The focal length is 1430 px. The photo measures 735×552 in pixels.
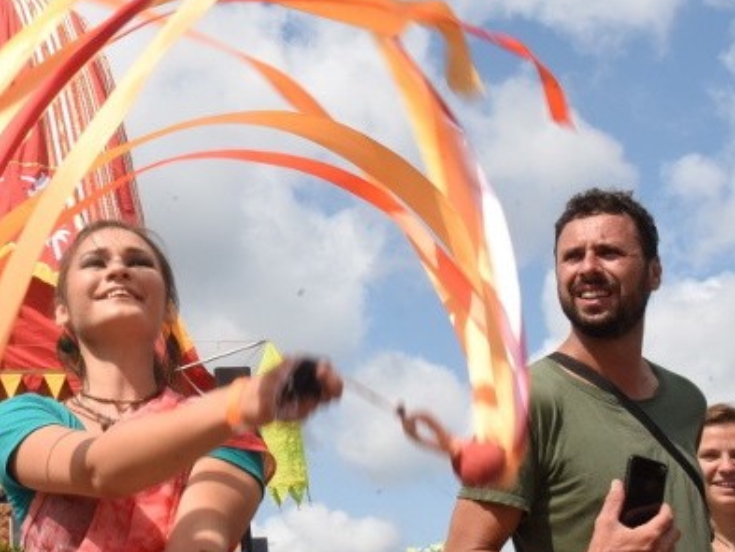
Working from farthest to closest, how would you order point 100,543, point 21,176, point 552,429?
point 21,176
point 552,429
point 100,543

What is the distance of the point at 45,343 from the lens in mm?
12620

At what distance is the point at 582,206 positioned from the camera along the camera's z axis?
3284 mm

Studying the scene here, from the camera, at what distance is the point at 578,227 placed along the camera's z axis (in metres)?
3.23

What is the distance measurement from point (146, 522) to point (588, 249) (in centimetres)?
132

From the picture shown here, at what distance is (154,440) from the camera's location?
6.79 ft

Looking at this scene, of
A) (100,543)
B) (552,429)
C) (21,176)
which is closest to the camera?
(100,543)

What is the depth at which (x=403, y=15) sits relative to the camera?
2.81 metres

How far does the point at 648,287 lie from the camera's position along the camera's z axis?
3254 millimetres

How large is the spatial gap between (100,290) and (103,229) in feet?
0.41

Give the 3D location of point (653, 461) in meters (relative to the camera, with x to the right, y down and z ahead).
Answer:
(0.53, 0.35, 2.75)

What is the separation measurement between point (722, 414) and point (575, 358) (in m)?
1.39

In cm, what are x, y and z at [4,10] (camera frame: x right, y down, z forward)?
(-370, -272, 1443)

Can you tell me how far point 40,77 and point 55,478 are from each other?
0.69 metres

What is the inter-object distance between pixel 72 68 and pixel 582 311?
1.32 m

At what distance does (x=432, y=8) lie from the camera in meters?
2.77

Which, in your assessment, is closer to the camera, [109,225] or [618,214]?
[109,225]

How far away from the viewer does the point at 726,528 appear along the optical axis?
461 cm

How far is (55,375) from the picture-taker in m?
11.0

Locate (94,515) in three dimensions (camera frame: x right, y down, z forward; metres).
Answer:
(-0.44, 0.39, 2.28)

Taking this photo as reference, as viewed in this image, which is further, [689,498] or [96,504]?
[689,498]

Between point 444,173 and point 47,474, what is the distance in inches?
39.8

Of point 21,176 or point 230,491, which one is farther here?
point 21,176
